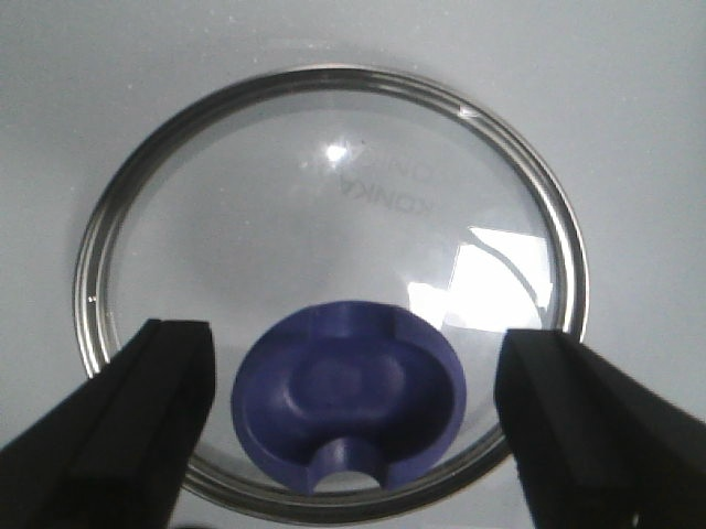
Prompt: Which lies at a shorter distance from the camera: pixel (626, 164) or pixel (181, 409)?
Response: Pixel (181, 409).

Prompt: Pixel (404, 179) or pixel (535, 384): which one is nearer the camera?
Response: Pixel (535, 384).

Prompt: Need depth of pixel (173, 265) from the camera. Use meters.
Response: 0.185m.

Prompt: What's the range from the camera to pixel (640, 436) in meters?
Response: 0.073m.

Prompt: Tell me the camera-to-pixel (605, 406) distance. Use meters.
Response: 0.082m.

